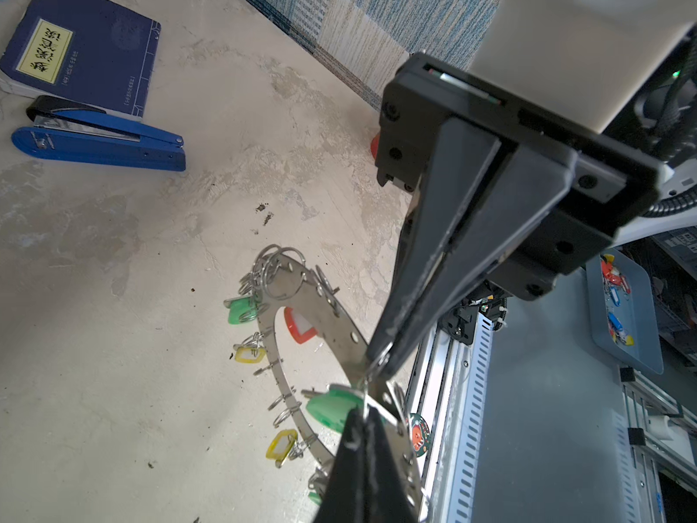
Am I supposed to move up or down in my camera frame to point at the blue stapler seen at (x=95, y=140)?
Up.

Looking at the image, is the blue stapler seen at (x=95, y=140) situated on the gripper's left or right?
Left.

distance camera the blue stapler seen at (x=95, y=140)
Roughly 33.0 cm.

